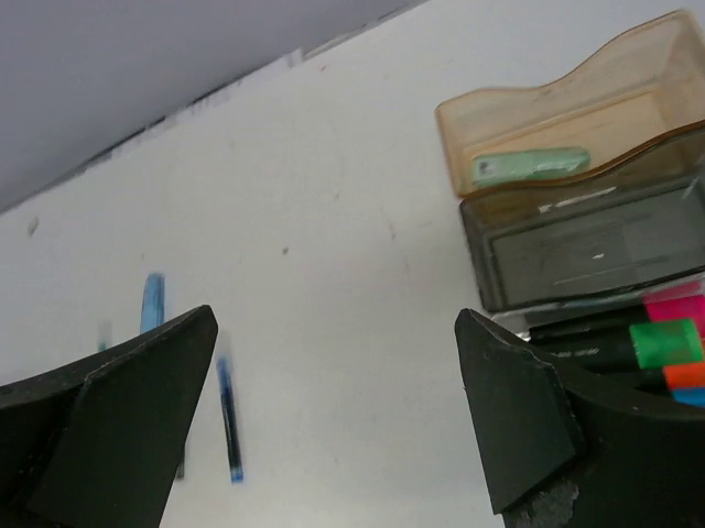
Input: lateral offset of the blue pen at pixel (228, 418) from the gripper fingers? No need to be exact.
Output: 11 centimeters left
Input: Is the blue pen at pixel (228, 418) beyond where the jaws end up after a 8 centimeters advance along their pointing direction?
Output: no
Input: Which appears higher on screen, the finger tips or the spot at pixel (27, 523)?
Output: the finger tips
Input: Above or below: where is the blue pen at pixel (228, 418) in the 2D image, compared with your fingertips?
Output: below
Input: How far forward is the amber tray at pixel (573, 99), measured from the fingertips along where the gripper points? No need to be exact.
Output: about 23 centimeters
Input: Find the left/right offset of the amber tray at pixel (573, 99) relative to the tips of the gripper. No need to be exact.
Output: 17 centimeters right
